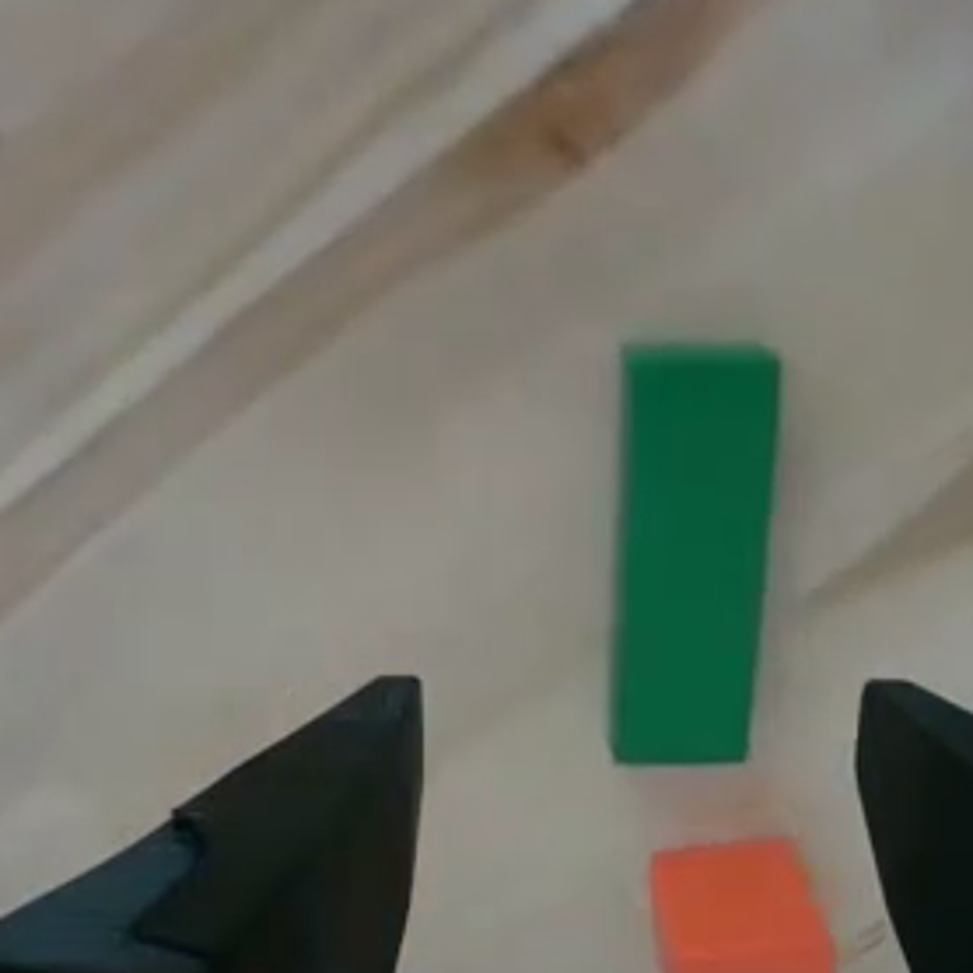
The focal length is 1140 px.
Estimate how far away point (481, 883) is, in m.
0.232
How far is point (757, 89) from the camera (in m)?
0.181
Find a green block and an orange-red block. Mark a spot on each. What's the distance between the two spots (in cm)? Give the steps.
Green block: pixel (694, 554), depth ≈ 19.9 cm
Orange-red block: pixel (743, 946), depth ≈ 20.7 cm
Difference in the image plane ≈ 7.2 cm
Depth difference = 20.7 - 19.9 = 0.8 cm
Straight-line distance = √(difference in the image plane² + depth difference²) = √(7.2² + 0.8²) = 7.2 cm
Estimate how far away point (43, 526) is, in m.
0.199
